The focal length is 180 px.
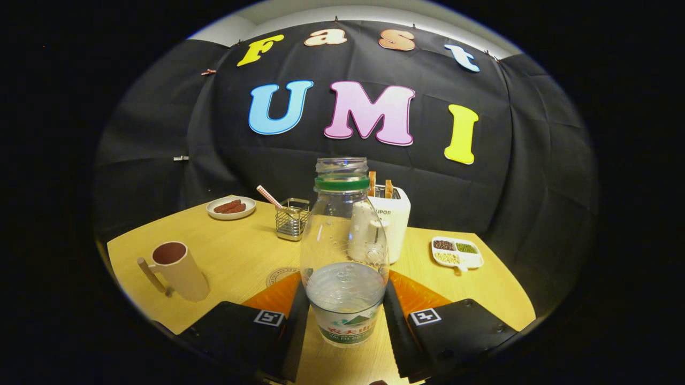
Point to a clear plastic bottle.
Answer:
(343,251)

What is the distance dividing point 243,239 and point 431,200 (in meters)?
0.679

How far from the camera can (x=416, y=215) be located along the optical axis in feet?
2.199

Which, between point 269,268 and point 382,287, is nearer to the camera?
point 382,287

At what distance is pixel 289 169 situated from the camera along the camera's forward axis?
2.275 feet

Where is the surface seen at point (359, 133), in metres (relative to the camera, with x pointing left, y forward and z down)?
(-0.048, 0.623, -0.286)

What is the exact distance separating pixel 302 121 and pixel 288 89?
22.2 centimetres

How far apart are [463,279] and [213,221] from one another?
0.751 m

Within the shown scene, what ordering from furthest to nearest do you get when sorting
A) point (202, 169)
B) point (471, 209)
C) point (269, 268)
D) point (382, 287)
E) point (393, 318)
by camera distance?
1. point (202, 169)
2. point (471, 209)
3. point (269, 268)
4. point (382, 287)
5. point (393, 318)

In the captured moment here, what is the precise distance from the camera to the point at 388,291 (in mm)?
105

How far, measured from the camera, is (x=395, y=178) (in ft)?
2.118

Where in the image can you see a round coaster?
[281,276]

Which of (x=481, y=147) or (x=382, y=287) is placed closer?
(x=382, y=287)

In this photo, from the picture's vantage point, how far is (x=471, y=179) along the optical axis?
0.604 meters

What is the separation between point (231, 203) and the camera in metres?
0.594

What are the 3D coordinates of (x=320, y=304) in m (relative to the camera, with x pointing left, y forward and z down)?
(0.018, 0.096, 0.080)

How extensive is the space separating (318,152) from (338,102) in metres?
0.255

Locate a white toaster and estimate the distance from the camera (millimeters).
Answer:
(393,222), 326 millimeters

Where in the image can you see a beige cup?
(179,270)

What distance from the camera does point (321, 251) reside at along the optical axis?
9.7 cm

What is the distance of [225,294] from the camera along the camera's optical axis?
0.203 meters

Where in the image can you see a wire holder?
[292, 219]

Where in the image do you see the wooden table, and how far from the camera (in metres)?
(235, 256), 0.330 metres
